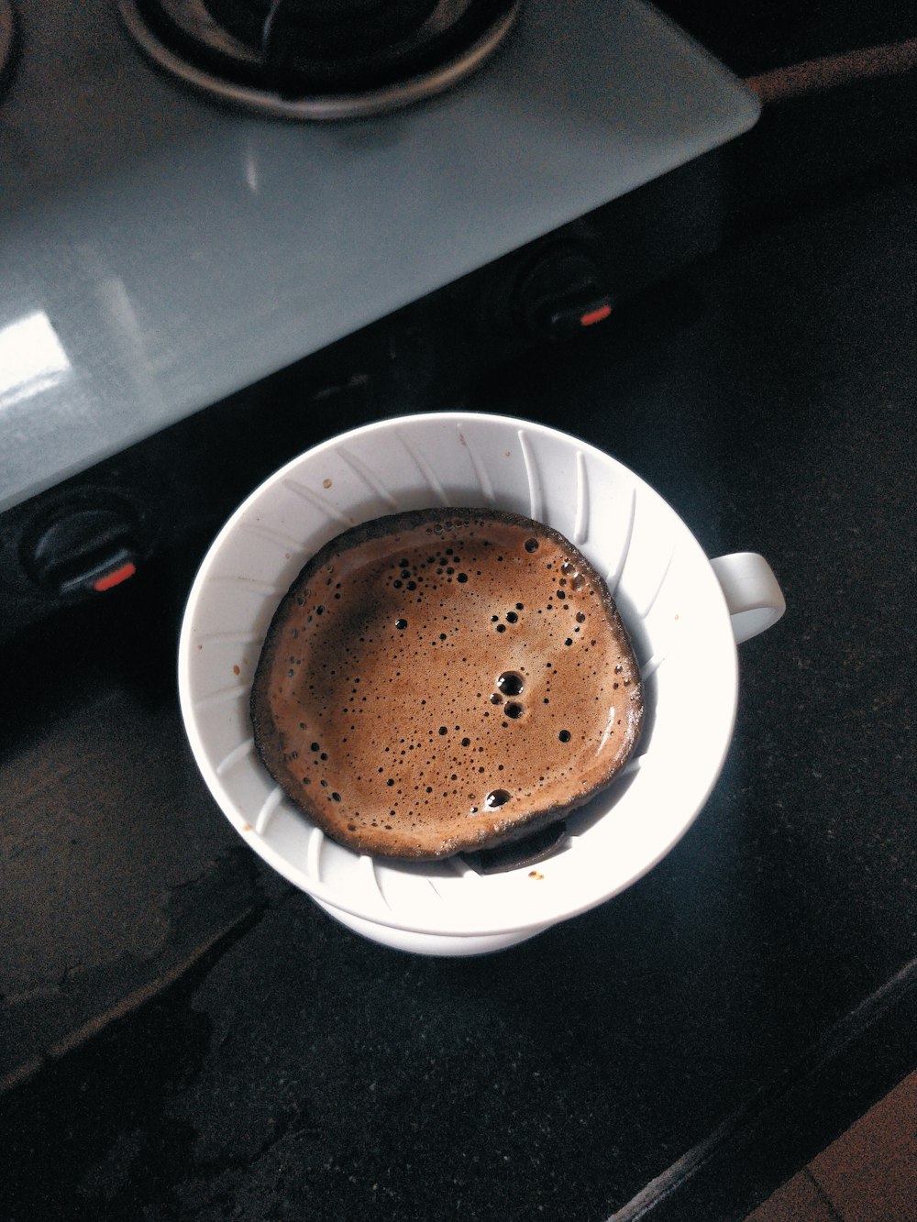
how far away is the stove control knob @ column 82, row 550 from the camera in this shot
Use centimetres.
Around 39.6 centimetres.
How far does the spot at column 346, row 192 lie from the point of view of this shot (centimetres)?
Around 41.3 centimetres.
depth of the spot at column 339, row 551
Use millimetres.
Around 420 millimetres.
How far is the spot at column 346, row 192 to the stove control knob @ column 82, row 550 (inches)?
Around 5.5 inches.
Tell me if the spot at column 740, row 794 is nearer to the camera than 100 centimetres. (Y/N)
Y.
